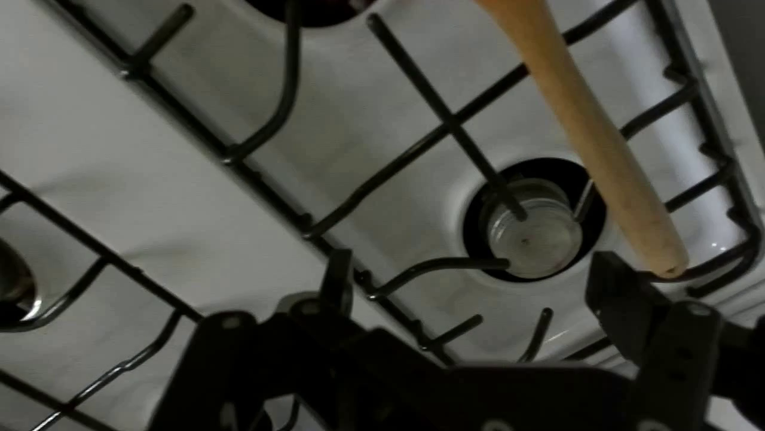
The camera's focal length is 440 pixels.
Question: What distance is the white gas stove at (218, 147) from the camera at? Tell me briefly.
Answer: Close to 9.8 inches.

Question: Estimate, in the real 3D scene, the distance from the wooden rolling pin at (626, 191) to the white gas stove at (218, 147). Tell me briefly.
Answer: Somewhere around 8.7 inches.

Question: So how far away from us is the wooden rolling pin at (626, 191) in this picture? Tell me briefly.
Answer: 8.8 inches from the camera.

